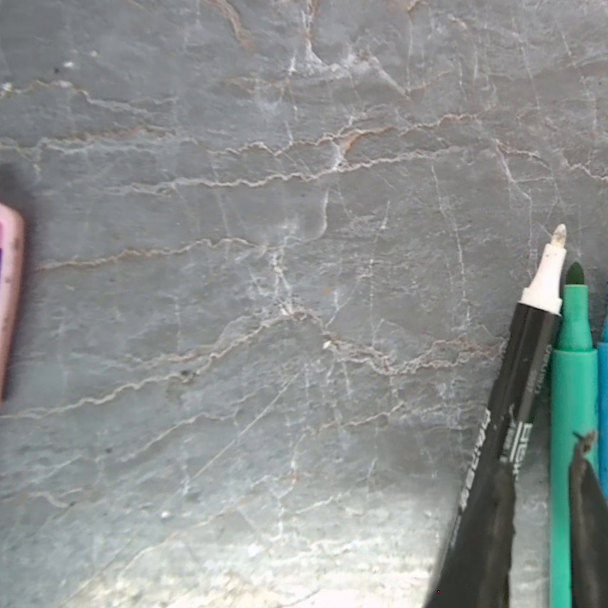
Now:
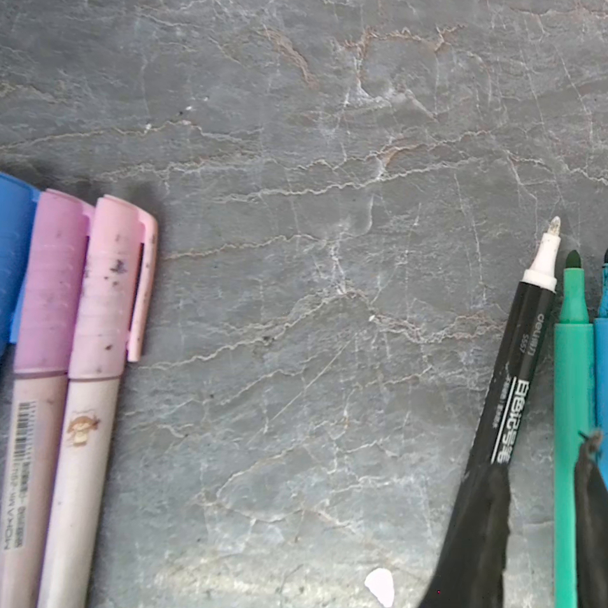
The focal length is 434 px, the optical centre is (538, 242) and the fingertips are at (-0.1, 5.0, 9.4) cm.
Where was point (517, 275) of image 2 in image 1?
[510, 293]
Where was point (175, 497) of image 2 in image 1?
[57, 586]
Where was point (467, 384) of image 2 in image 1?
[447, 423]
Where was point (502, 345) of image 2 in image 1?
[499, 379]
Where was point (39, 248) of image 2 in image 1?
out of view
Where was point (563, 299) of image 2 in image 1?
[564, 322]
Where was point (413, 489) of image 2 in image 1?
[381, 553]
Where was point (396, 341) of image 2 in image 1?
[359, 373]
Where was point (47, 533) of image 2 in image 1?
out of view
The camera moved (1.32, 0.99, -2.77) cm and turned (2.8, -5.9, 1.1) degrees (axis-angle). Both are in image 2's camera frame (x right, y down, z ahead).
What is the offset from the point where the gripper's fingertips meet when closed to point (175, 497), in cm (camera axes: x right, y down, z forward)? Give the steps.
Match in image 1: (57, 586)
Lens distortion: small
Without the rotation = (57, 586) rotated by (-2.8, 5.9, -1.1) degrees = (137, 593)
Shift in y = 593 - 497 = 96 px
Pixels from centre = 593 - 242 = 351 px
Depth = (focal length × move down - pixels from centre × move ahead) / shift = (434 × 0.99 - 351 × (-2.77)) / 96 = (429.66 - (-972.27)) / 96 = 1401.93 / 96 = 14.6 cm
Right of the camera ≈ -12.3 cm
Down from the camera ≈ 8.1 cm
From the fingertips = (right, down, depth) - fingertips = (-12.3, 8.1, 14.6) - (-0.1, 5.0, 9.4) = (-12.2, 3.1, 5.2) cm
Between the fingers? no
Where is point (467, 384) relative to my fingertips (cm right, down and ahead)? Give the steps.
Match in image 1: (447, 423)
Lens distortion: small
Without the rotation = (447, 423) rotated by (-2.8, 5.9, -1.1) degrees = (495, 447)
Shift in y = 447 - 384 = 63 px
Pixels from centre = 447 - 242 = 205 px
Depth = (focal length × move down - pixels from centre × move ahead) / shift = (434 × 0.99 - 205 × (-2.77)) / 63 = (429.66 - (-567.85)) / 63 = 997.51 / 63 = 15.8 cm
Right of the camera ≈ -2.6 cm
Down from the camera ≈ 4.9 cm
From the fingertips = (right, down, depth) - fingertips = (-2.6, 4.9, 15.8) - (-0.1, 5.0, 9.4) = (-2.5, -0.1, 6.4) cm
Between the fingers? no
